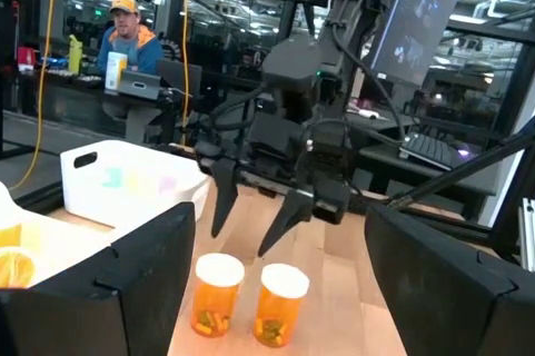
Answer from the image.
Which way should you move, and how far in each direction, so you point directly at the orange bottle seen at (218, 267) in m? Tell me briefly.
0.039 meters left and 0.159 meters down, then it's aligned.
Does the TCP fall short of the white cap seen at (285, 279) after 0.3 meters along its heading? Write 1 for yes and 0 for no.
0
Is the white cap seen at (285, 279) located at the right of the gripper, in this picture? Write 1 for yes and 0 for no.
1
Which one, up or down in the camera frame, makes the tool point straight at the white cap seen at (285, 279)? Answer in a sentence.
It's down.
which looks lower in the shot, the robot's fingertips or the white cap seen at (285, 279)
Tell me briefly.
In the shot, the white cap seen at (285, 279) appears lower than the robot's fingertips.
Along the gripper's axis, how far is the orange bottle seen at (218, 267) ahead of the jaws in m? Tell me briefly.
Estimated 0.192 meters.
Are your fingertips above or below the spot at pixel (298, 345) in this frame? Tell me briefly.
The fingertips appear above the spot at pixel (298, 345) in the frame.
